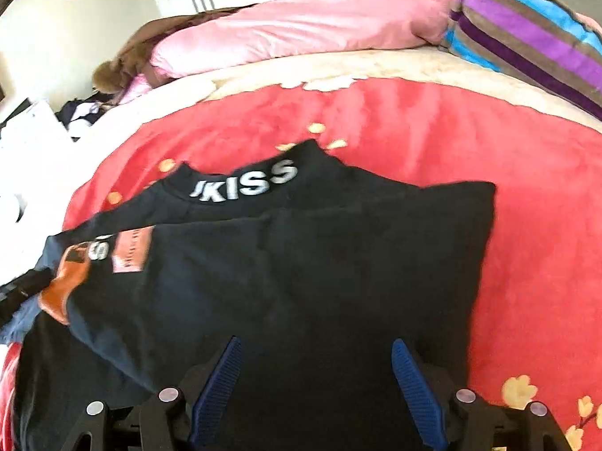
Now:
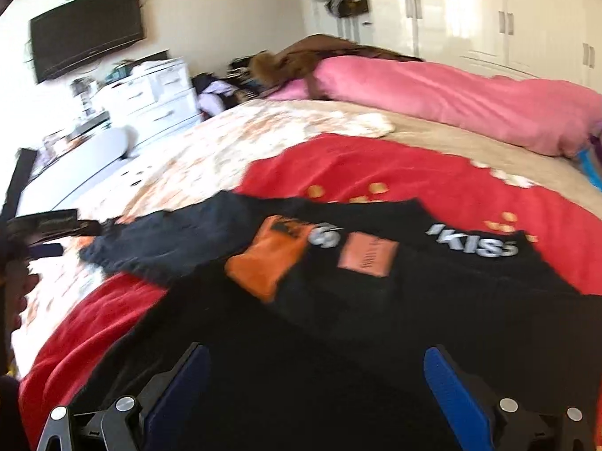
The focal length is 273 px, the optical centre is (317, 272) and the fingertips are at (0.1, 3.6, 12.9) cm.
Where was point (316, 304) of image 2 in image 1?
[86, 319]
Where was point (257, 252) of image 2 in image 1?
[56, 285]
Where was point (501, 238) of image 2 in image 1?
[268, 164]
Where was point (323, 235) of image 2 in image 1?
[96, 249]
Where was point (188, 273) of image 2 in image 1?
[31, 326]
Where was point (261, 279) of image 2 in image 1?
[59, 308]
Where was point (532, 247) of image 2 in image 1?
[334, 154]
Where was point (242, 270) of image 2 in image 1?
[52, 307]
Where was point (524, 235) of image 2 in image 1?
[319, 145]
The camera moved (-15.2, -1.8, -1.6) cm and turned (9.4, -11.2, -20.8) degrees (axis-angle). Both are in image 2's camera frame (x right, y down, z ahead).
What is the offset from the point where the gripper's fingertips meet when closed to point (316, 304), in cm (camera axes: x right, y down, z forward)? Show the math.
In image 1: (86, 319)
Lens distortion: too large to triangulate
Depth by eye ≈ 19.9 cm
Right of the camera = (x − centre x) × depth / focal length = (316 − 317) × 19.9 / 273 = -0.1 cm
Down from the camera = (y − centre y) × depth / focal length = (304 − 272) × 19.9 / 273 = 2.3 cm
From the fingertips = (right, down, depth) − fingertips = (-0.1, 2.3, 19.9) − (0.1, 3.6, 12.9) = (-0.2, -1.3, 7.0) cm
Is that point where the fingertips would close? no
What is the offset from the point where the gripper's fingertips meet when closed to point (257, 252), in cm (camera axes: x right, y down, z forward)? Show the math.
In image 1: (56, 285)
Lens distortion: too large to triangulate
Depth by eye ≈ 23.8 cm
Right of the camera = (x − centre x) × depth / focal length = (257 − 317) × 23.8 / 273 = -5.2 cm
Down from the camera = (y − centre y) × depth / focal length = (252 − 272) × 23.8 / 273 = -1.7 cm
From the fingertips = (right, down, depth) − fingertips = (-5.2, -1.7, 23.8) − (0.1, 3.6, 12.9) = (-5.3, -5.3, 10.9) cm
Is that point where the fingertips would close? no
